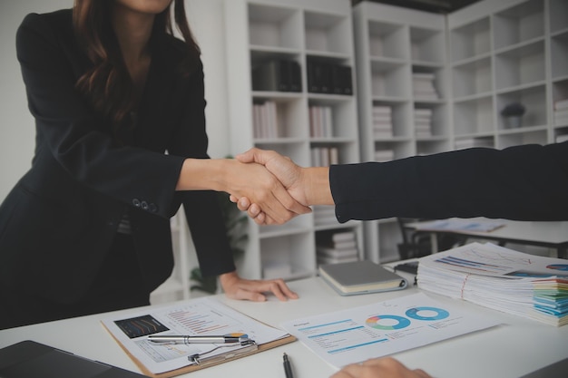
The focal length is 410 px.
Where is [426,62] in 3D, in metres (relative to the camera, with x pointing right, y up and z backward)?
(1.59, 1.41, -4.55)

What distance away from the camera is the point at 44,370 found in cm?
65

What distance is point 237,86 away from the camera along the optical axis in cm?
346

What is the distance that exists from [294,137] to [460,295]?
283cm

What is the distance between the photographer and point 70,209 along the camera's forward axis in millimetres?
1083

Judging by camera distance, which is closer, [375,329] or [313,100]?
[375,329]

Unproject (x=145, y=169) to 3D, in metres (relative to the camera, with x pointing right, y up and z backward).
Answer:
(-0.33, 0.05, -0.98)

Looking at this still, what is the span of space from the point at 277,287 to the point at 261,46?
2707mm

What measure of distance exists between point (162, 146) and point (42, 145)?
328 millimetres

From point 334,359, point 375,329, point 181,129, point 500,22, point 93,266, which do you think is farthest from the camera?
point 500,22

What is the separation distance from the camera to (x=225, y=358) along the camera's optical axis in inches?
27.2

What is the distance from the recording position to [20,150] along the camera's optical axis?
103 inches

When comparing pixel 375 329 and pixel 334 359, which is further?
pixel 375 329

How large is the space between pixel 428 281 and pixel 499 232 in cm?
148

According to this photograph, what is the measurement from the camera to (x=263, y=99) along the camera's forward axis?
3648 mm

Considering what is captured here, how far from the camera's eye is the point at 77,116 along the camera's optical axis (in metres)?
1.00

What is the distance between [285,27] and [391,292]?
10.7ft

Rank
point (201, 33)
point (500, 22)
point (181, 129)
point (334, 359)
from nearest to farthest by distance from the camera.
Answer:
point (334, 359)
point (181, 129)
point (201, 33)
point (500, 22)

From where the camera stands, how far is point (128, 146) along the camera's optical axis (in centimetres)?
109

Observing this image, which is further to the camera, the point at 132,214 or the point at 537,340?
the point at 132,214

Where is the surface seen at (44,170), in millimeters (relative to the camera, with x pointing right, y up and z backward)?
(-625, 47, -1068)

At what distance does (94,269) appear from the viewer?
1.09 metres

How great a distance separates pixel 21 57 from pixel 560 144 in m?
1.22
